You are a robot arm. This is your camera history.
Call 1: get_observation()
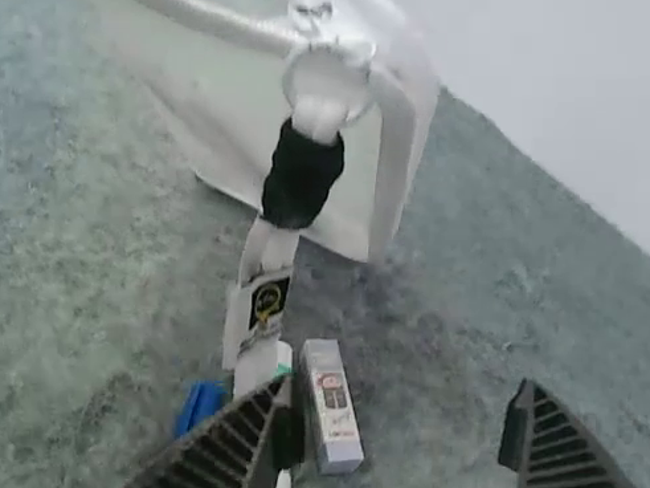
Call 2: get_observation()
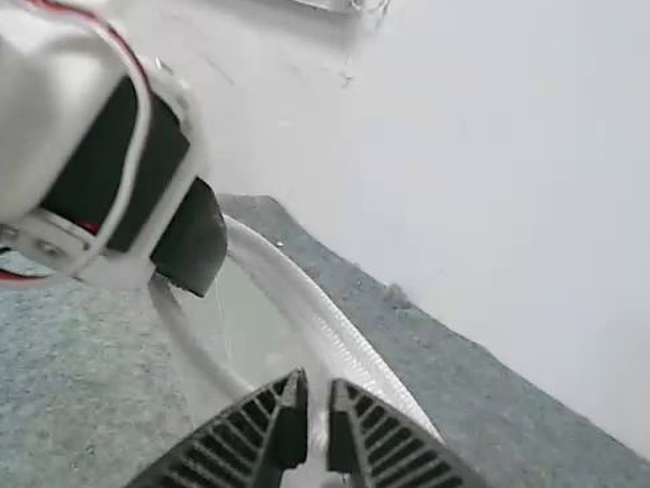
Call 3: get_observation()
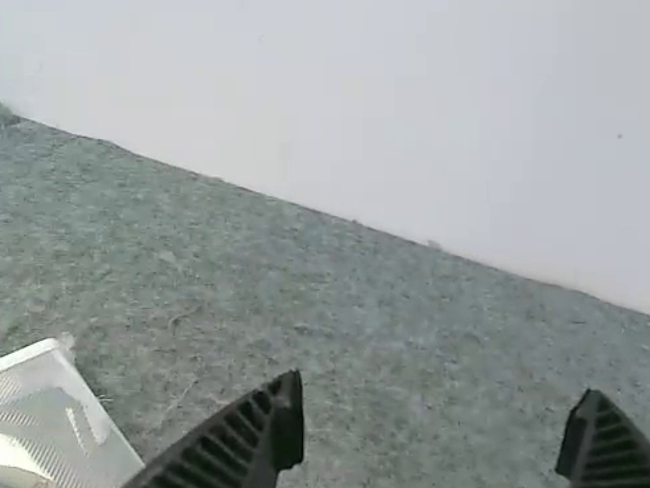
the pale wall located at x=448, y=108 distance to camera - 40.2 centimeters
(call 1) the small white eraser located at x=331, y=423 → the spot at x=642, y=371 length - 21.3 centimeters
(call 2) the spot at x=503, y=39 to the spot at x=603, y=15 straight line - 8.0 centimeters
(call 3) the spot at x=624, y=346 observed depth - 38.7 centimeters
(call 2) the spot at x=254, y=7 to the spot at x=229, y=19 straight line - 5.2 centimeters
